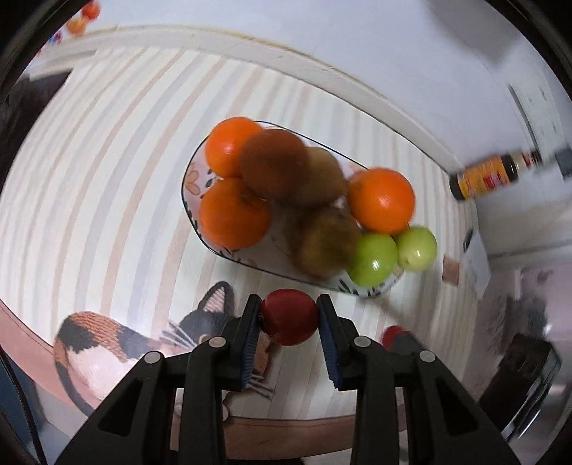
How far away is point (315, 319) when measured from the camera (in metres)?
0.11

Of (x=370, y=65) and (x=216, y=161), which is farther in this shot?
(x=370, y=65)

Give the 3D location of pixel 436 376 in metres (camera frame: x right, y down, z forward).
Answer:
(0.052, 0.046, 0.052)

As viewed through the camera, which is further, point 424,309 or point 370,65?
point 424,309

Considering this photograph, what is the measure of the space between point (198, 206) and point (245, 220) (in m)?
0.06

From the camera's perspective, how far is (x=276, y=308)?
10.5cm

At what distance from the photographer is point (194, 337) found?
0.611 ft

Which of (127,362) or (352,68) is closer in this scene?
(127,362)

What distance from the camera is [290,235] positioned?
0.23 m

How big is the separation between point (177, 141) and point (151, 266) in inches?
5.53

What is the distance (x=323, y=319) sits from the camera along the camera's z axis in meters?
0.10

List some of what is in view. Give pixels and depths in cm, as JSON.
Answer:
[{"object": "heaped patterned oval fruit dish", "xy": [193, 178], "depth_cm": 18.7}]

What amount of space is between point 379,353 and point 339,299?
17.8cm

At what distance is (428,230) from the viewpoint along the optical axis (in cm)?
21.1

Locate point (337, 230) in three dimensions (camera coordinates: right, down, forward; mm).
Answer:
(41, -10, 176)

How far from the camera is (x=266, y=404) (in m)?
0.20

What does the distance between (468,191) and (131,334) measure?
60.3cm

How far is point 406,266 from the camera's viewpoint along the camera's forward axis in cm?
21.4
